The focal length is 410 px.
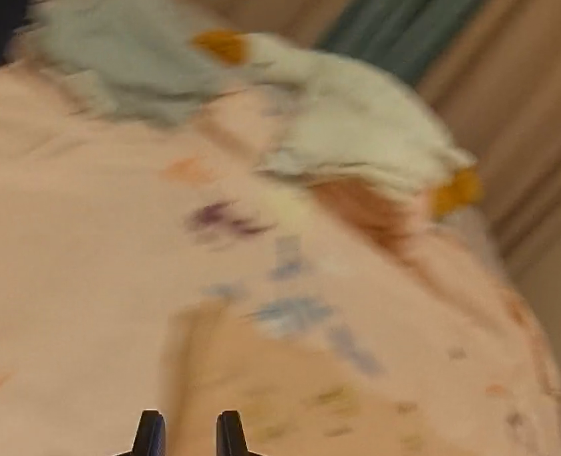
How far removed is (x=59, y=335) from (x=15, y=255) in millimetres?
69

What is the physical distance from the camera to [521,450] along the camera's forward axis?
54.1cm

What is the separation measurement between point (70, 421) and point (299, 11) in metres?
1.40

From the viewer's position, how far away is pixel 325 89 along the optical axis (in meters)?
0.98

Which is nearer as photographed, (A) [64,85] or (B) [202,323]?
(B) [202,323]

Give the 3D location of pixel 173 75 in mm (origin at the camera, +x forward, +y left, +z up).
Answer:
(557, 141, 225)

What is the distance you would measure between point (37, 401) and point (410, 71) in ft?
4.75

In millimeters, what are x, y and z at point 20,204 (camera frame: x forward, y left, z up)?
(270, 194, 27)

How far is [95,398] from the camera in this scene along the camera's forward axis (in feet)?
0.65

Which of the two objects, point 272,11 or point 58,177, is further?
point 272,11

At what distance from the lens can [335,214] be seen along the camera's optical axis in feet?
2.10

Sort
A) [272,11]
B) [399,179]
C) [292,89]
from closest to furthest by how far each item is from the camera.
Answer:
[399,179] < [292,89] < [272,11]

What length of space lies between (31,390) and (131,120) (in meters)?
0.39

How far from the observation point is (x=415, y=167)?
2.163 ft

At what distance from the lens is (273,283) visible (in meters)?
0.41

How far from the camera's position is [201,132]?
0.60 m

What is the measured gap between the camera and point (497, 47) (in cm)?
125.3

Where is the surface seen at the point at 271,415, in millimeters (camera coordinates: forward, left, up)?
(272, 3, -132)

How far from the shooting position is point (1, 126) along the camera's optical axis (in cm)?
32.4

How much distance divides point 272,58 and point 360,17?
22.59 inches

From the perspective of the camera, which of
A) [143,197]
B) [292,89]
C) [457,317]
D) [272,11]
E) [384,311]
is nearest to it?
[143,197]

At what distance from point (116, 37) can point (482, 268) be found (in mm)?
829
